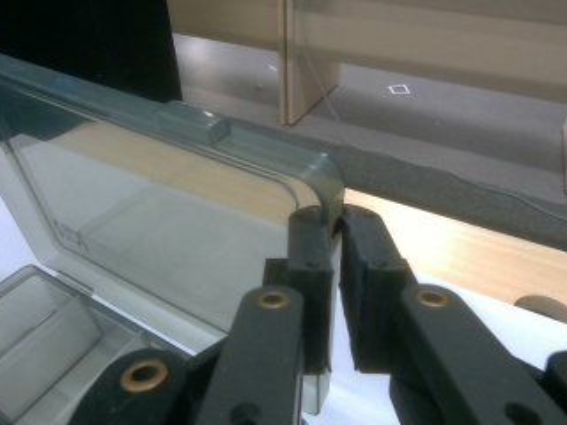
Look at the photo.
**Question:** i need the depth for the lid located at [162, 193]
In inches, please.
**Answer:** It's 6.8 in away.

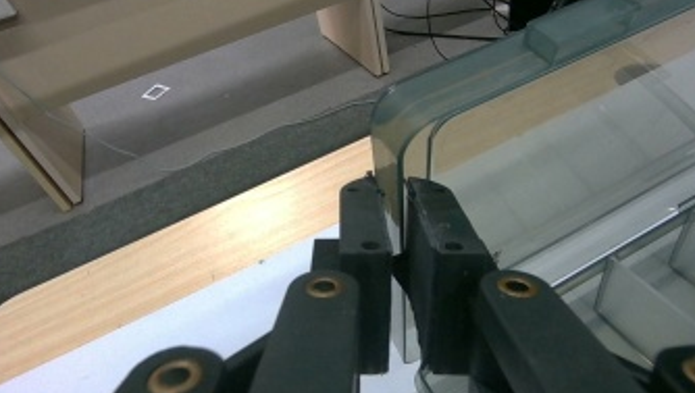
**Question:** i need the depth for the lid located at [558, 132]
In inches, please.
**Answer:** It's 5.4 in away.

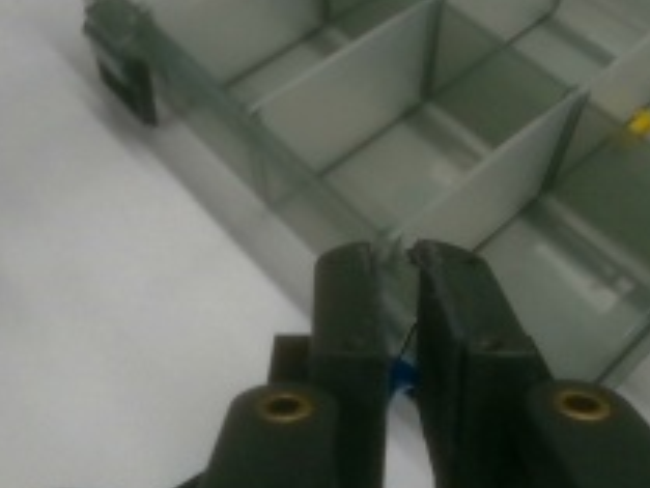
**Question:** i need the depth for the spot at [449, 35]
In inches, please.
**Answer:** It's 7.3 in away.

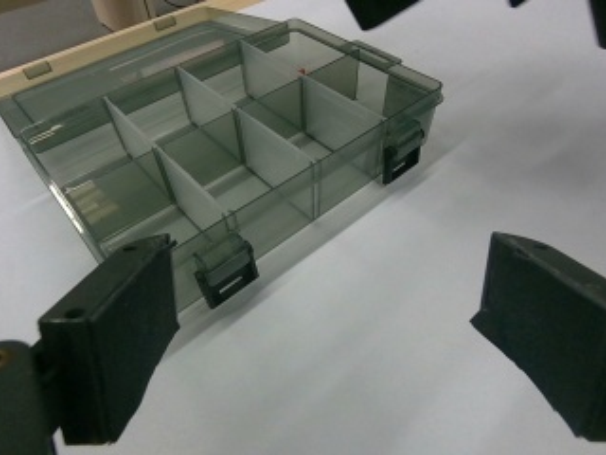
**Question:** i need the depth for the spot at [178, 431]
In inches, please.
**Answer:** It's 6.1 in away.

